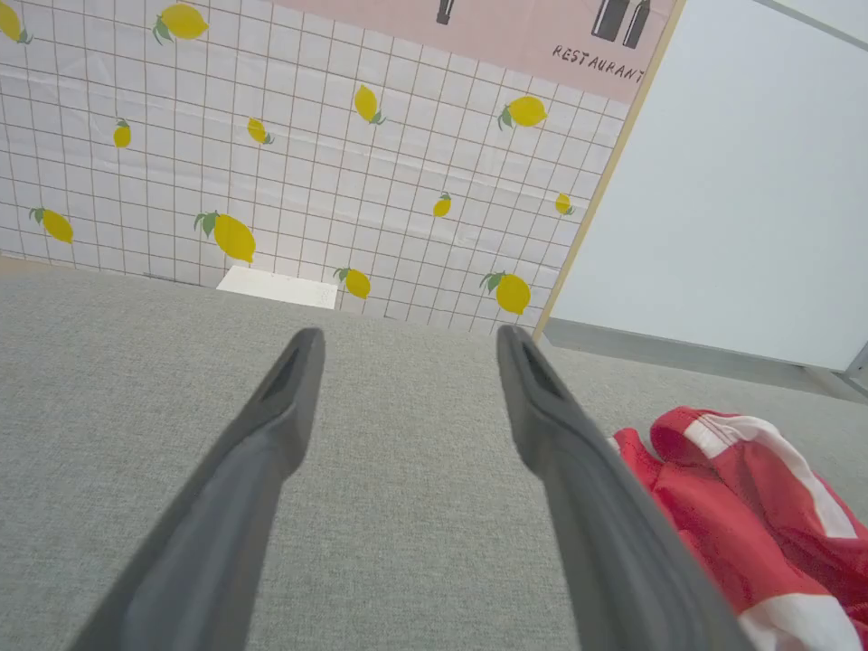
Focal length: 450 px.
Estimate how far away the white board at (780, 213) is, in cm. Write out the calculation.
Physical size ≈ 77.6 cm
Edges: (722, 347), (854, 47)
Size in the image = √((854 − 722)² + (347 − 47)²) = 328 px
Depth = focal length × physical size ÷ size in the image = 450 × 77.6 ÷ 328 = 106.5 cm
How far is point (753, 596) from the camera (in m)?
0.206
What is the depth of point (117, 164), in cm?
81.7
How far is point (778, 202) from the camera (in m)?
1.061
